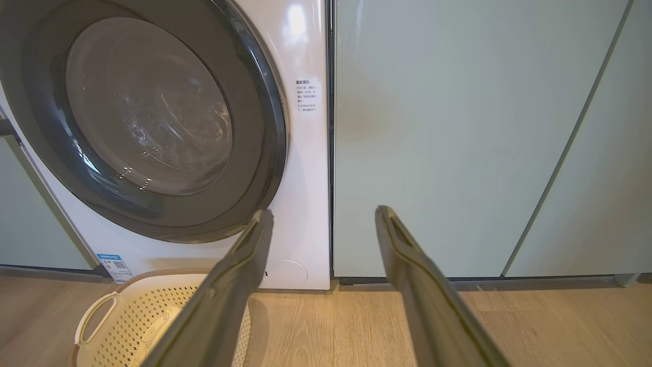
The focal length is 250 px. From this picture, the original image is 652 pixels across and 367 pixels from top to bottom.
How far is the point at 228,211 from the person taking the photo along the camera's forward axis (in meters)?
0.465

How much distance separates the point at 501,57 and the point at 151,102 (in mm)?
558

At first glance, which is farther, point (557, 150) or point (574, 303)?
point (574, 303)

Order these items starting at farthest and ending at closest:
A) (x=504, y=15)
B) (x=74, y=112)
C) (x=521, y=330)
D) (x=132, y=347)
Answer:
1. (x=521, y=330)
2. (x=132, y=347)
3. (x=74, y=112)
4. (x=504, y=15)

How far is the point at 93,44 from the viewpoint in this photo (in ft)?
1.211

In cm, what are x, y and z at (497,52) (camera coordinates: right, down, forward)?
(24.7, -18.6, 34.8)

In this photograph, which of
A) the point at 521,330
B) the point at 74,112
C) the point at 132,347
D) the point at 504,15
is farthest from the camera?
the point at 521,330

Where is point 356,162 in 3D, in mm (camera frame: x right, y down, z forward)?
(56, -35, 445)

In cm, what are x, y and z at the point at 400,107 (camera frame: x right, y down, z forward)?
(11.9, -11.8, 39.2)

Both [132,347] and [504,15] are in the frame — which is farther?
[132,347]

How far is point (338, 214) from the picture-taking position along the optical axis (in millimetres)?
507

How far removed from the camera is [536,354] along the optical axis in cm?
51.6

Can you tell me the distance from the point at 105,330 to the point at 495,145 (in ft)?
2.620

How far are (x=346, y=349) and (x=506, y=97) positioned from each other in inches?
22.52

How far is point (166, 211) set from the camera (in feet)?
1.587

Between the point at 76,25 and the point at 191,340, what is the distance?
51.8 cm

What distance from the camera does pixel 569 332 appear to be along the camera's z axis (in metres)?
0.550

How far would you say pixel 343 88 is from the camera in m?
0.380

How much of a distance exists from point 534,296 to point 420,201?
477 mm

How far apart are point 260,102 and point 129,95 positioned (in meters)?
0.247

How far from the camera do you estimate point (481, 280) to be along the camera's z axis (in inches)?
24.10

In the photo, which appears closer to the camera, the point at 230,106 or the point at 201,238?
the point at 230,106

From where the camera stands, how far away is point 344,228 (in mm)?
526
